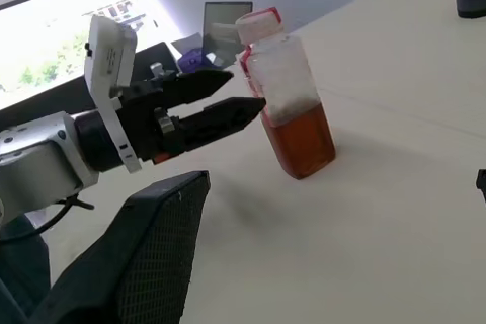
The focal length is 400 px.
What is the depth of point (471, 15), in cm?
61.7
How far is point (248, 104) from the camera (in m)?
0.326
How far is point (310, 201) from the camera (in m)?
0.381
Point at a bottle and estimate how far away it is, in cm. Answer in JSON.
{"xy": [273, 62], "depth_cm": 35.7}
